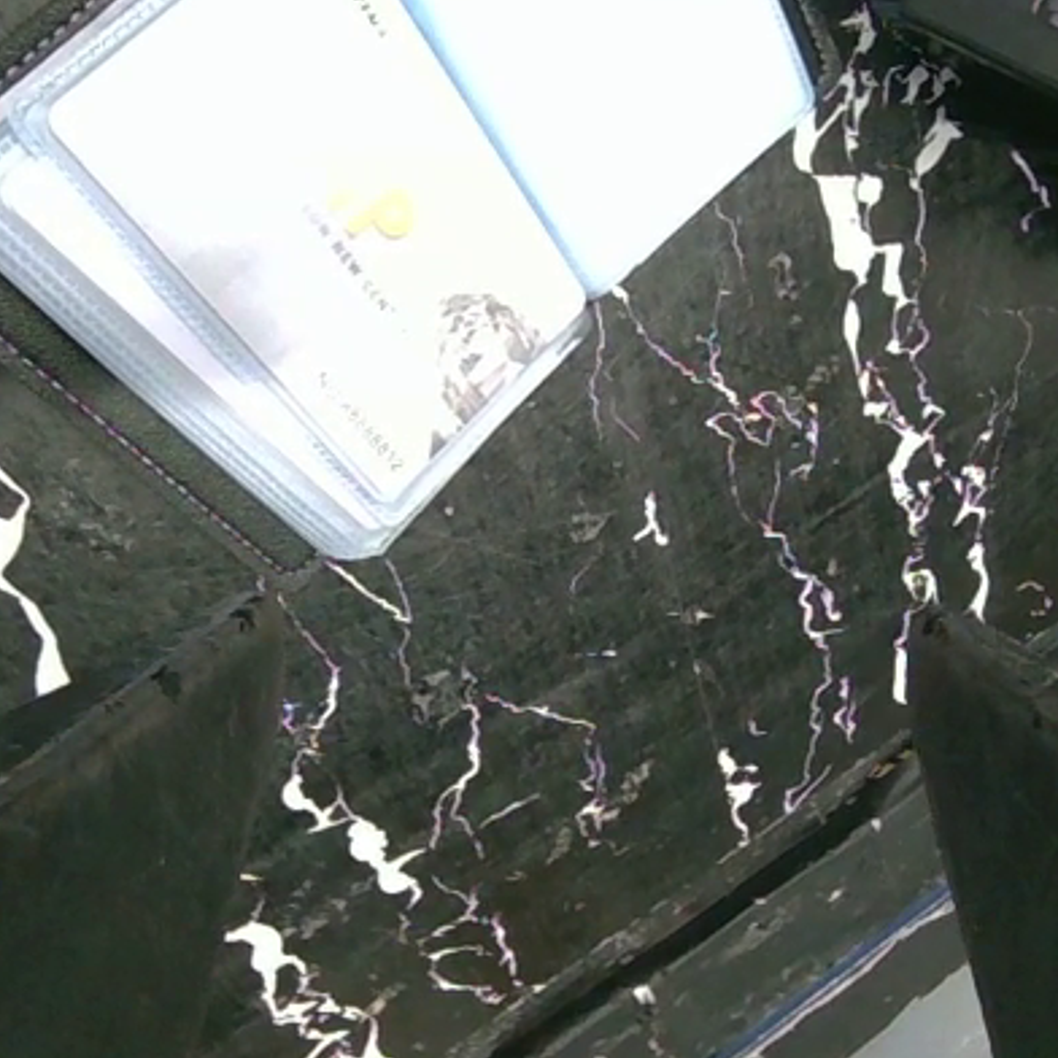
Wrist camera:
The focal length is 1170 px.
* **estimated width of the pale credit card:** 54 mm
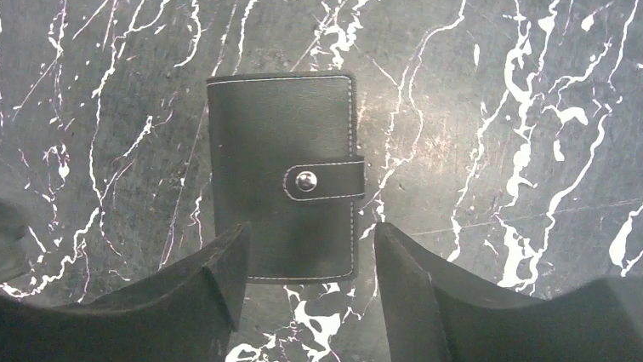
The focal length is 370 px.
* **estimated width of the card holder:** 82 mm
